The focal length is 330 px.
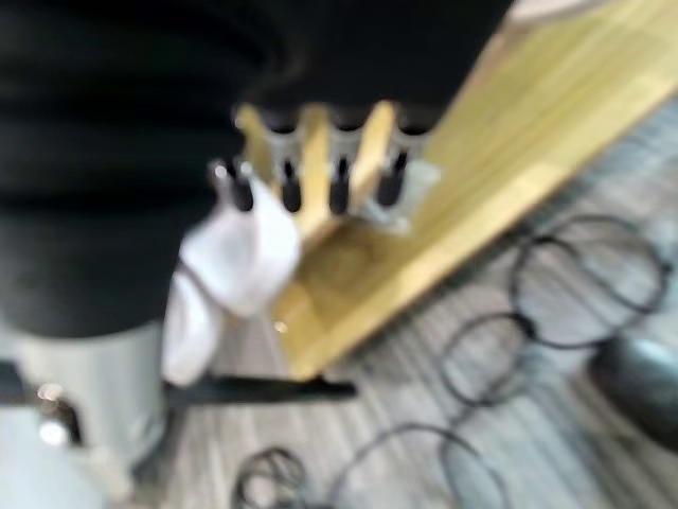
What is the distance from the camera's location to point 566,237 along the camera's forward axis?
383 millimetres

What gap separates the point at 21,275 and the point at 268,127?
79 mm

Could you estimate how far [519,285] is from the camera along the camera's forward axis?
1.307ft

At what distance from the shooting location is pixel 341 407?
1.657ft

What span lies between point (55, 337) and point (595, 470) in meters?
0.428

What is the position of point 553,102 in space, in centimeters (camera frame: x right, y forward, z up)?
(22.7, 33.1, 16.5)

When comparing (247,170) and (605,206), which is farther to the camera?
(605,206)

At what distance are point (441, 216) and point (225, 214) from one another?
0.769 feet

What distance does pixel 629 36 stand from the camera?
0.994 feet

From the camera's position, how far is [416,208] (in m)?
0.397

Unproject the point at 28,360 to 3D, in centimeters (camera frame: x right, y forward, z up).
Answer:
(-7.2, 8.1, -2.2)

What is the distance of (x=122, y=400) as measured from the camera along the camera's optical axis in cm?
9.7

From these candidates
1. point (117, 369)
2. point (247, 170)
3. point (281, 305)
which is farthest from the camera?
point (281, 305)

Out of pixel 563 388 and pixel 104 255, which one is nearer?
pixel 104 255

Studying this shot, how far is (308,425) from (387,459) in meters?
0.144

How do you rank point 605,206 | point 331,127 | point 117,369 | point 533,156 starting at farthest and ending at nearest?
point 605,206
point 533,156
point 331,127
point 117,369

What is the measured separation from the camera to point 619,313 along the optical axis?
334 millimetres

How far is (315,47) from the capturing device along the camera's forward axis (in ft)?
0.200

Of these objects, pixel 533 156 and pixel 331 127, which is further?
pixel 533 156

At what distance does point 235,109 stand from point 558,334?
1.358 feet

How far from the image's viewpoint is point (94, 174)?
2.11 inches

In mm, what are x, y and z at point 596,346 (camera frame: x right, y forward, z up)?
(273, 335, -77)

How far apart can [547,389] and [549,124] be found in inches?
10.60
